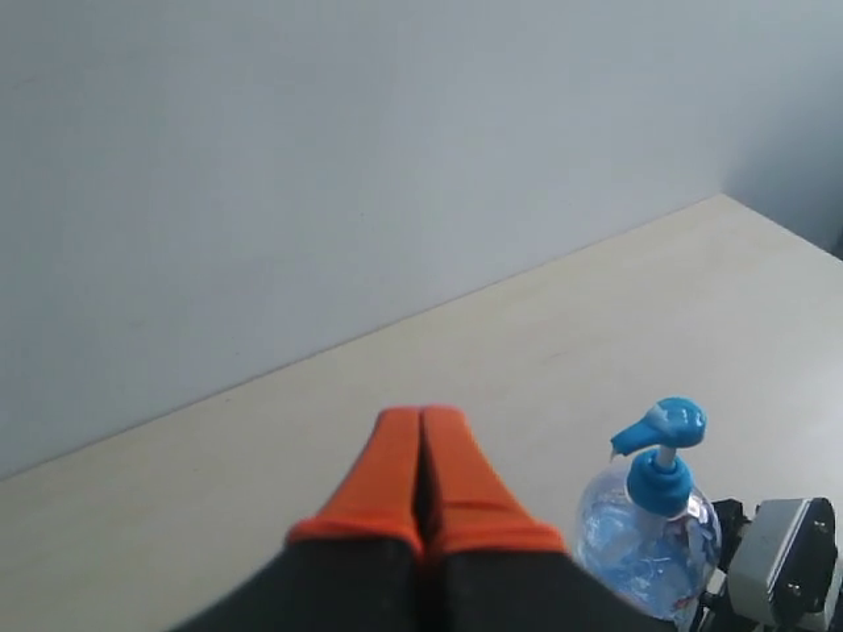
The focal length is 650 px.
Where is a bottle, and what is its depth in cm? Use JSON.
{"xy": [648, 540], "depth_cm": 40.6}
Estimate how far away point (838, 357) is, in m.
0.77
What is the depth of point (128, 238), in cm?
55.1
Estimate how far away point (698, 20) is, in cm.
77.5
